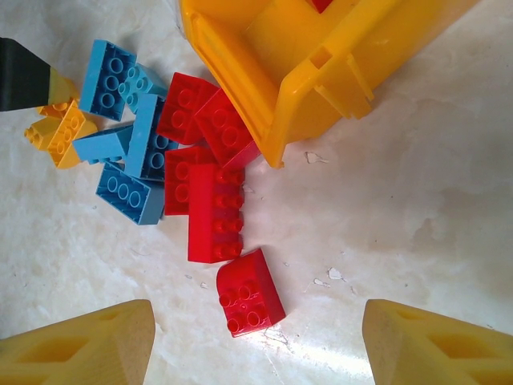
Input: Would pulling the small red lego at column 225, row 131 toward the blue brick at column 111, row 62 mean dragging it to the right in the image?
[A] yes
[B] no
Output: [B]
Input: Which of the small red lego at column 225, row 131 or the blue brick at column 111, row 62 has the larger y coordinate if y increases upward in the image?
[A] the blue brick
[B] the small red lego
Output: [A]
Input: If the camera had to dodge the blue brick at column 111, row 62, which way should it dodge, left or right?
[A] left
[B] right
Output: [B]
Input: If you convert top-origin pixel y to y-up coordinates using y' = height - y, which has the larger y', the blue brick at column 111, row 62 or the small red lego at column 225, row 131?
[A] the blue brick
[B] the small red lego
Output: [A]
